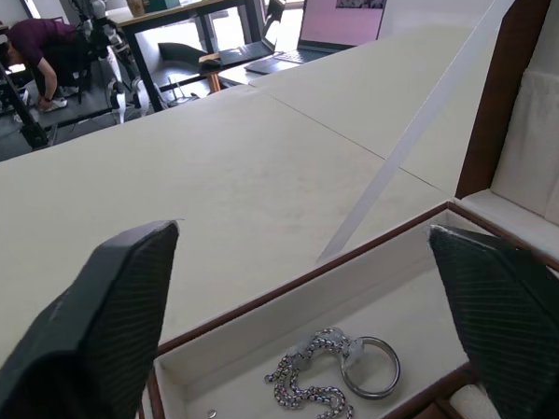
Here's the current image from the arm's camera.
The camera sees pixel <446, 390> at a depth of 11 cm.
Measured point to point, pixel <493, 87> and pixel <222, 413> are 18 cm apart.
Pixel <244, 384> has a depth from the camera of 14 cm.
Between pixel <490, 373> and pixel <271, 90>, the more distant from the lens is pixel <271, 90>.
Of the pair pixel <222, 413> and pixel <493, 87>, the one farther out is pixel <493, 87>.
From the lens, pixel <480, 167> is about 18 cm away.
